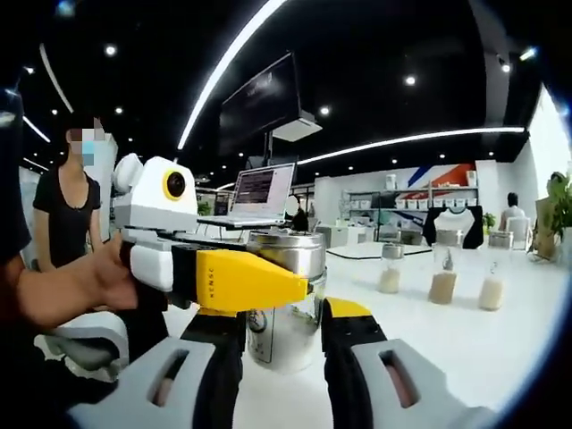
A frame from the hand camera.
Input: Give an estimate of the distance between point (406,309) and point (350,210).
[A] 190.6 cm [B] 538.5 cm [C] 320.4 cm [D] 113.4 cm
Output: B
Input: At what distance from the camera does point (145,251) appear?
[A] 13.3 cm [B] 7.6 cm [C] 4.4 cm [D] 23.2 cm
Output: B
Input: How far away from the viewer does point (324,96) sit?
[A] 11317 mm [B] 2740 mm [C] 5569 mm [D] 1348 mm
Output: B
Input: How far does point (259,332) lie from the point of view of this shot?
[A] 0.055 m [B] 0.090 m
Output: B
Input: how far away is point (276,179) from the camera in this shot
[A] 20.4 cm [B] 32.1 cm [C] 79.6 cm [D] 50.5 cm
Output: C
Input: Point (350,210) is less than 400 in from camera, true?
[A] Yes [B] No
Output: A
